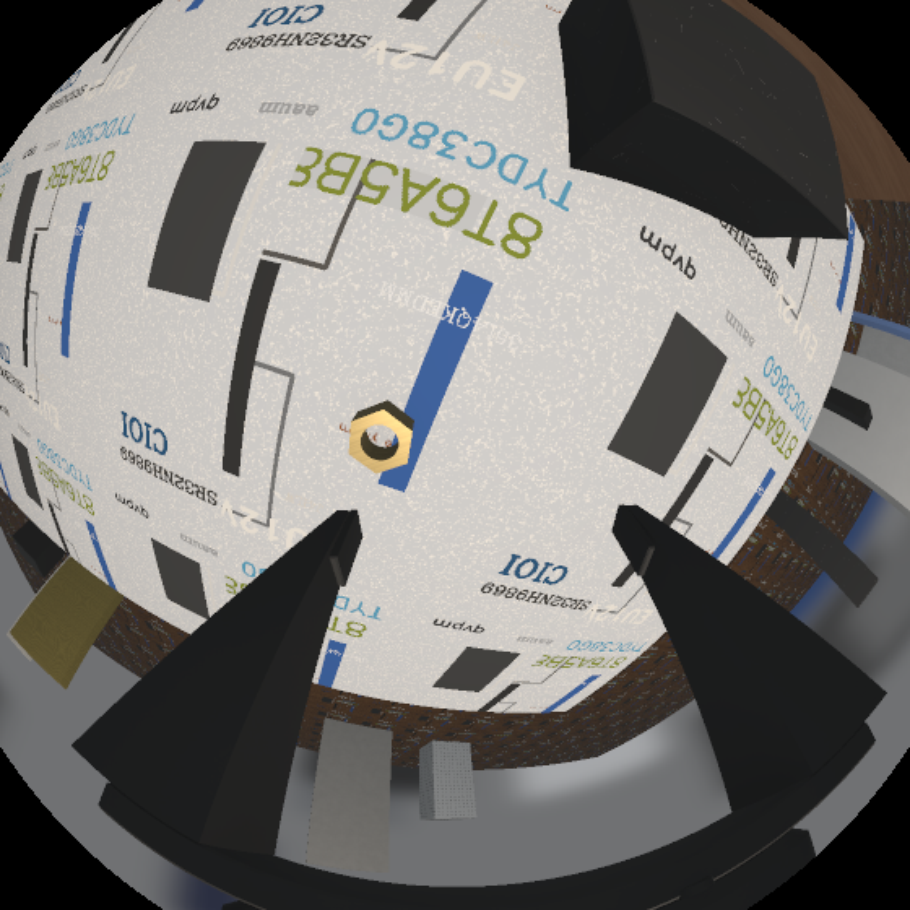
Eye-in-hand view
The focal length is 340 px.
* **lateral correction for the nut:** Left by 5.6 centimetres
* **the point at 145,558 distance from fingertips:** 36.0 centimetres
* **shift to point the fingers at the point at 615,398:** Right by 8.5 centimetres, then up by 1.3 centimetres
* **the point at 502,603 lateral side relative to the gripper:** Right
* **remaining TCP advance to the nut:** 8.6 centimetres
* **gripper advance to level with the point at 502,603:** 10.3 centimetres
